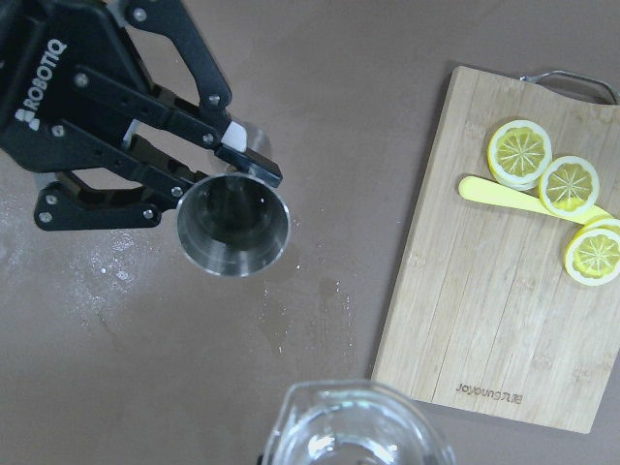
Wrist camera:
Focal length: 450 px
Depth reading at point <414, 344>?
0.453m
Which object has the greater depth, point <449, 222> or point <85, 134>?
point <449, 222>
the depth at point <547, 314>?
0.449m
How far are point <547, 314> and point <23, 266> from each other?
0.530m
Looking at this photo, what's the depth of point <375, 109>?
0.434m
